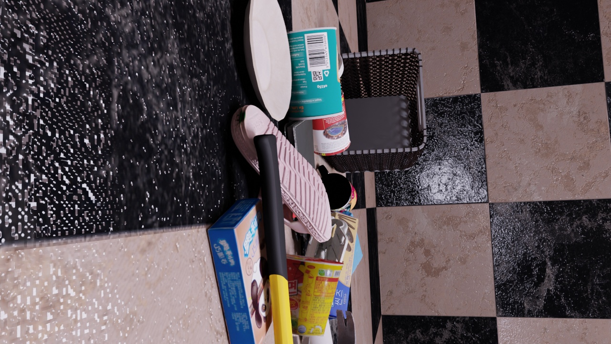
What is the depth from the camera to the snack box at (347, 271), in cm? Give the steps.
Opposite edges: (347, 211), (343, 311)
Real span parallel to the image plane ≈ 20.0 cm
Span in pixels = √((347 − 343)² + (311 − 211)²) = 100 px
Focal length ≈ 440 px
Depth = focal length × real span ÷ span in pixels = 440 × 20.0 ÷ 100 = 88.0 cm
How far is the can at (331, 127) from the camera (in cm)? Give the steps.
Opposite edges: (342, 92), (349, 146)
Real span parallel to the image plane ≈ 11.3 cm
Span in pixels = √((349 − 342)² + (146 − 92)²) = 54 px
Depth = focal length × real span ÷ span in pixels = 440 × 11.3 ÷ 54 = 92.1 cm
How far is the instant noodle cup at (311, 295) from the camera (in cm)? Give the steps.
Opposite edges: (313, 257), (313, 335)
Real span parallel to the image plane ≈ 12.0 cm
Span in pixels = 335 − 257 = 78 px
Depth = focal length × real span ÷ span in pixels = 440 × 12.0 ÷ 78 = 67.7 cm
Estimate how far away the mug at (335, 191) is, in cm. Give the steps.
Opposite edges: (323, 165), (338, 211)
Real span parallel to the image plane ≈ 11.4 cm
Span in pixels = √((338 − 323)² + (211 − 165)²) = 48 px
Depth = focal length × real span ÷ span in pixels = 440 × 11.4 ÷ 48 = 104.5 cm
